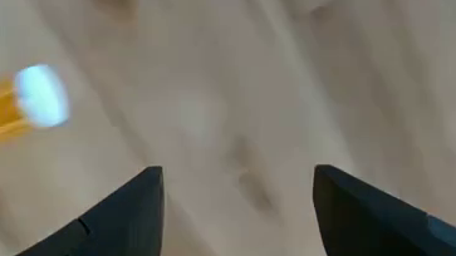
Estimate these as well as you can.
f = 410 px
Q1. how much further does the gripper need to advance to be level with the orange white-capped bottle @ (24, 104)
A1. roughly 69 millimeters

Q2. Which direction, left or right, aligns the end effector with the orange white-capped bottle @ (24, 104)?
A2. left

